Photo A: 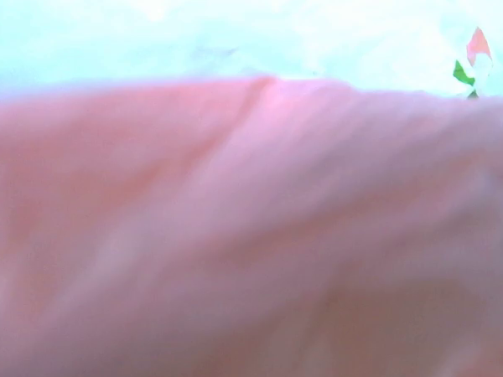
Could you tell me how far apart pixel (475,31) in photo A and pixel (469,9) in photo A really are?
0.7 inches
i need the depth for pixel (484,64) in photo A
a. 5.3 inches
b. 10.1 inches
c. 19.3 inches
b. 10.1 inches
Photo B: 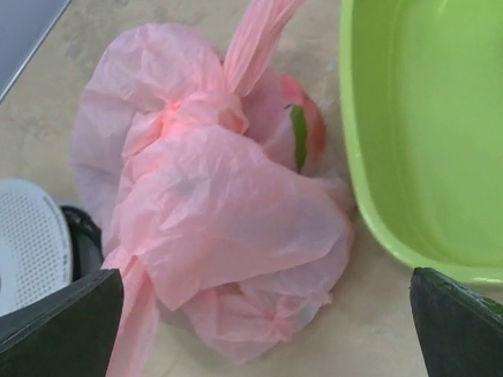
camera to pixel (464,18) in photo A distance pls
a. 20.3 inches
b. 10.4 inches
b. 10.4 inches
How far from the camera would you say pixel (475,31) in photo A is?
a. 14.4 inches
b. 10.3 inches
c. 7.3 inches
b. 10.3 inches
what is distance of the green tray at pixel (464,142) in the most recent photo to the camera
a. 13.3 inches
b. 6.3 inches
a. 13.3 inches
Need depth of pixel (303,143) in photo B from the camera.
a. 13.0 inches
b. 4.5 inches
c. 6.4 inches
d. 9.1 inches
a. 13.0 inches
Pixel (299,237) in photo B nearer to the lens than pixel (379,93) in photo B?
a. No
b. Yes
b. Yes
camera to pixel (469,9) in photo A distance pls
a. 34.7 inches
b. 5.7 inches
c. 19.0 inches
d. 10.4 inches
d. 10.4 inches
